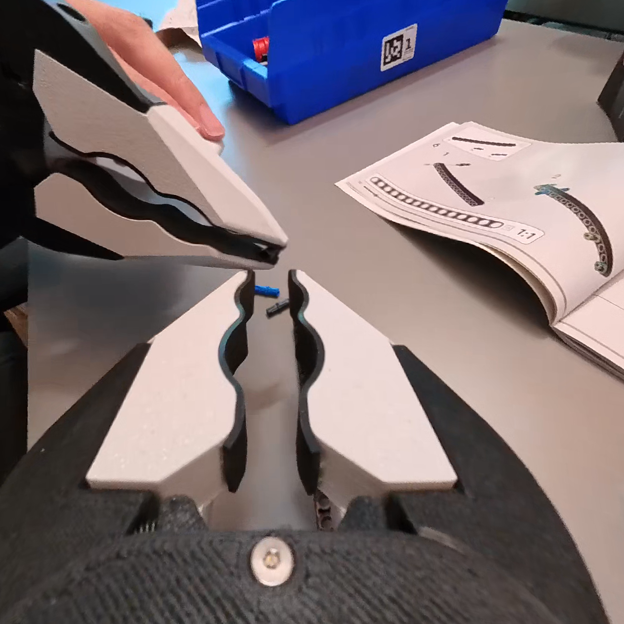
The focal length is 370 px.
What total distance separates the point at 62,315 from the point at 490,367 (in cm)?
27.8

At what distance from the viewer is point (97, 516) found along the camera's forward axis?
0.06 metres

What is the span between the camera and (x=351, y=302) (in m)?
0.23

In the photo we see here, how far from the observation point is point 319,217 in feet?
0.92

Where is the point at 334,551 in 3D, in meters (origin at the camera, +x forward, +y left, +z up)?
(0.052, -0.002, -0.033)

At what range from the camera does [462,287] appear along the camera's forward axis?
22.6cm

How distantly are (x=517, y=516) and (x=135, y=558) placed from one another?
59 mm

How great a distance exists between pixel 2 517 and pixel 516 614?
0.242 feet

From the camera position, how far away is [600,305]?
0.20 metres

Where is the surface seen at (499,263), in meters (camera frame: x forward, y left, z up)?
(0.234, -0.110, 0.030)

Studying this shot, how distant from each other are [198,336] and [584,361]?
0.19 m

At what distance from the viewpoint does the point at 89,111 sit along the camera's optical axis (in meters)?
0.12

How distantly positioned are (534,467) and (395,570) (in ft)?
0.47

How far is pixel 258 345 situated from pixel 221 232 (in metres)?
0.09

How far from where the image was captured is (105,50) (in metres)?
0.11

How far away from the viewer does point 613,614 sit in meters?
0.14

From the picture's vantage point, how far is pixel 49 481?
2.30 inches

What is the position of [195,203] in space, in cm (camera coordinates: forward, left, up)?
(12.8, 4.3, 3.9)
